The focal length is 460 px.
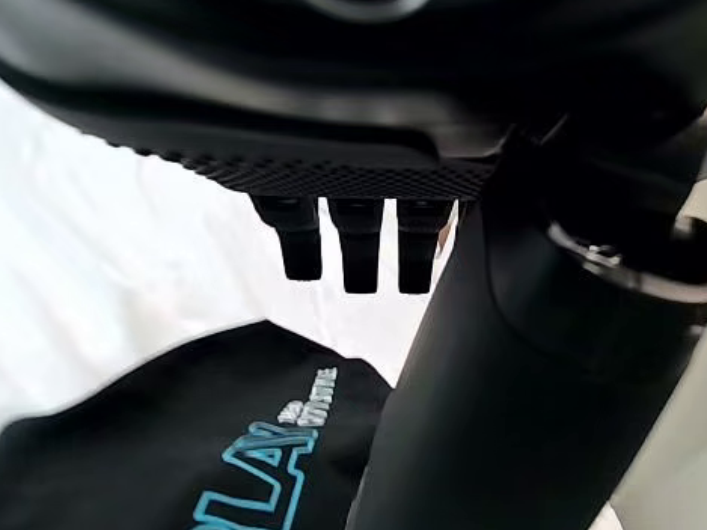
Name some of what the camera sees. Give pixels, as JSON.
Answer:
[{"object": "black shirt", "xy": [130, 524]}]

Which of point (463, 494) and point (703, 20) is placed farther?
point (463, 494)

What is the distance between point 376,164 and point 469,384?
1.40 inches

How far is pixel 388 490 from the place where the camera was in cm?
7.5

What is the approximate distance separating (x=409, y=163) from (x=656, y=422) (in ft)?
0.163

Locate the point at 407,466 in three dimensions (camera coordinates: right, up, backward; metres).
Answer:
(0.009, -0.032, -0.070)

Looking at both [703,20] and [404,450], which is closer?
[703,20]

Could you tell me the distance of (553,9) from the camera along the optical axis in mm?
44

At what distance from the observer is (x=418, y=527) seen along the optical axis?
7.0cm

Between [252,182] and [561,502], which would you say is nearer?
[561,502]

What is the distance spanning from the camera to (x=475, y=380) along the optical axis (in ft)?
0.193

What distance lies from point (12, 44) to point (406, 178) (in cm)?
5.1

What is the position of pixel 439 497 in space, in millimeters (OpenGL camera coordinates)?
(13, -35, -66)

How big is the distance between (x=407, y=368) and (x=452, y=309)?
0.016m

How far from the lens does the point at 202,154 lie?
72mm

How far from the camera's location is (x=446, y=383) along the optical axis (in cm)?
6.3

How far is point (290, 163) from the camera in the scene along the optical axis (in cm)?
7.4

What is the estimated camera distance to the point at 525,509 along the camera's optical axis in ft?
0.198
